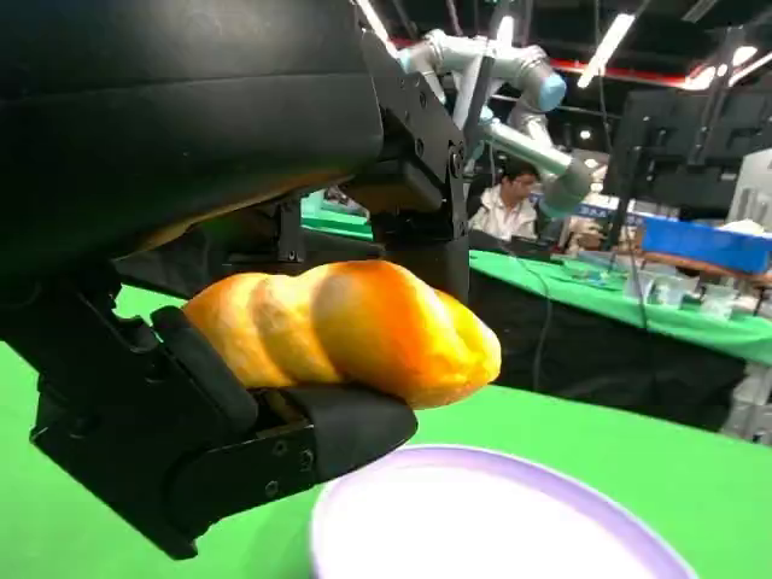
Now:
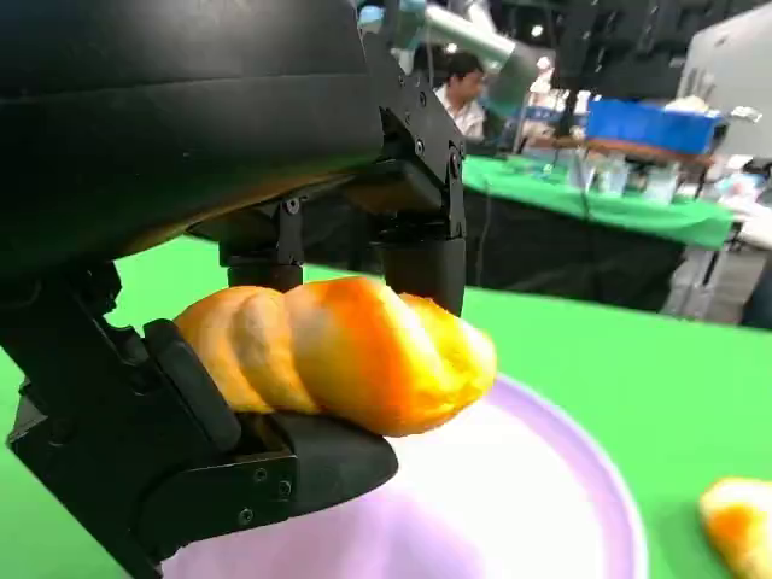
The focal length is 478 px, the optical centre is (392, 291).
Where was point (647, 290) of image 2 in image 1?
[708, 402]
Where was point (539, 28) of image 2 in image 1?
[589, 131]
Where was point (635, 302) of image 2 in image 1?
[694, 414]
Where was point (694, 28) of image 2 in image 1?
[744, 149]
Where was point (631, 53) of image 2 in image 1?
[682, 166]
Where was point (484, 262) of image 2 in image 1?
[541, 364]
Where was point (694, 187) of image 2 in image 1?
[752, 305]
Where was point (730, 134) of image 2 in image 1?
out of view
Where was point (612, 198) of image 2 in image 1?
[670, 310]
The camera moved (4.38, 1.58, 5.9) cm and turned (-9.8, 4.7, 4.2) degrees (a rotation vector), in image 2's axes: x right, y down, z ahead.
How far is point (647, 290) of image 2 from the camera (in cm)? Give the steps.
Same point in image 1: (708, 402)
Lens distortion: small
With the camera's turn undone = (708, 402) rotated by (9.8, -4.7, -4.2) degrees = (653, 295)
Shift in x = 653 - 647 = 6 px, too small to triangulate
Depth: about 89.2 cm
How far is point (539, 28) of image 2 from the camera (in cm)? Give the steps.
Same point in image 1: (589, 131)
Lens distortion: small
With the camera's turn undone = (589, 131) rotated by (9.8, -4.7, -4.2) degrees = (542, 26)
Shift in x = 542 - 539 = 3 px, too small to triangulate
Depth: about 473.4 cm
